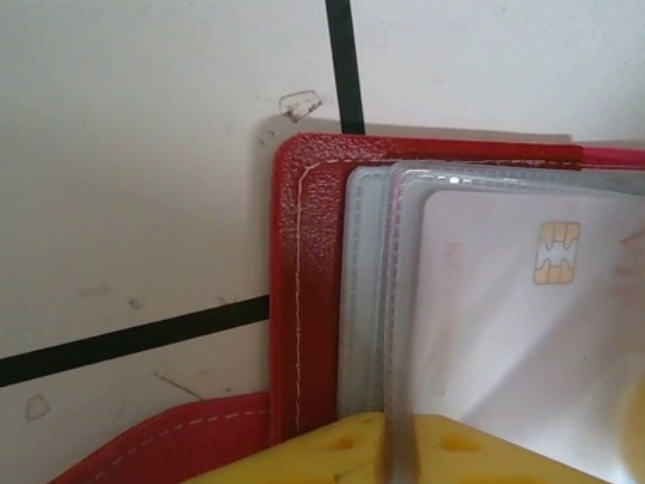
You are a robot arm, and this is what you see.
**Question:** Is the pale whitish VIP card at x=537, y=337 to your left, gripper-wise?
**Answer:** nope

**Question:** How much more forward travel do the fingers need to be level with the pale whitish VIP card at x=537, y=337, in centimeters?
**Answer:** 1.2 cm in the pointing direction.

